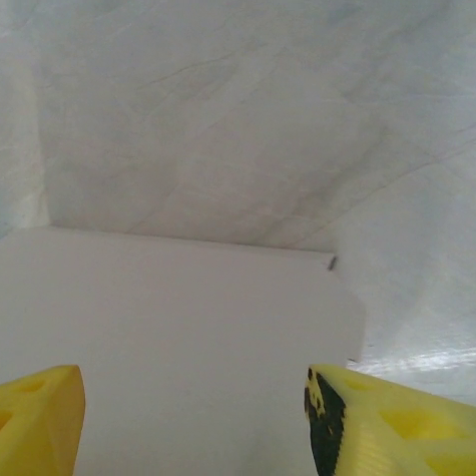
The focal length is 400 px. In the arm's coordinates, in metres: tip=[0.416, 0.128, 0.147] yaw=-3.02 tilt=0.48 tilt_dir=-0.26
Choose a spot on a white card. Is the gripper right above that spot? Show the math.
White card: pixel (171, 326)
Where the gripper would land: (302, 239)
Error right in the image: about -0.033 m
Error up in the image: about -0.017 m
Image right, in the arm's axes = (cos(yaw), sin(yaw)) = (cos(-3.02), sin(-3.02)) = (-0.993, -0.121)
Image up, in the arm's axes = (-sin(yaw), cos(yaw)) = (0.121, -0.993)
Move = error right * image right + error up * image up = -0.033 * (-0.993, -0.121) + (-0.017) * (0.121, -0.993) = (0.031, 0.021) m
Target = tip + move = (0.416, 0.128) + (0.031, 0.021) = (0.447, 0.149) m
Distance to move = sqrt(0.031^2 + 0.021^2) = 0.037 m
Lined up (within 0.02 m)? 0.037 >= 0.02, so no
